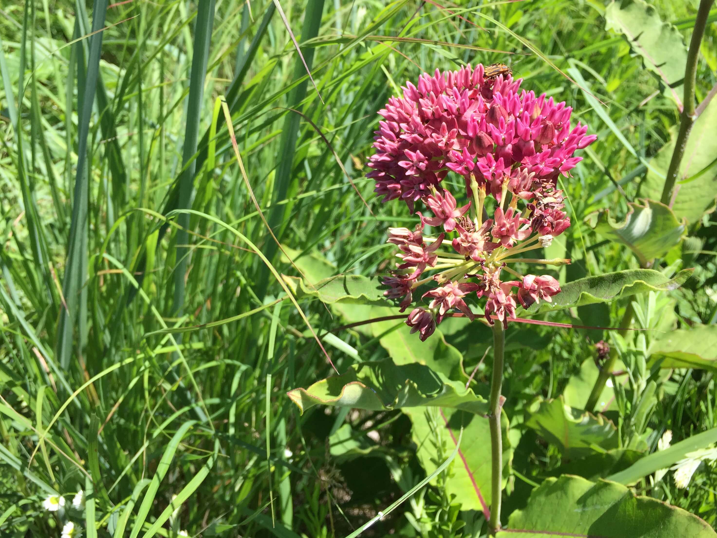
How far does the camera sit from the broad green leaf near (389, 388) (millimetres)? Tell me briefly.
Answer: The distance from the camera to the broad green leaf near (389, 388) is 317 millimeters.
